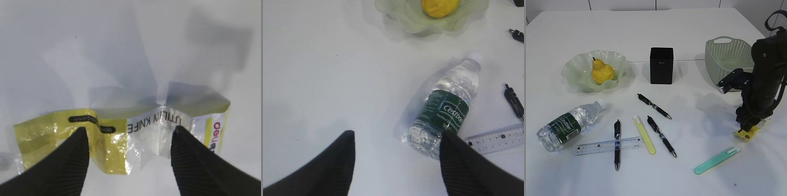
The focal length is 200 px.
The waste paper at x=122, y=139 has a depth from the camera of 0.12 m.
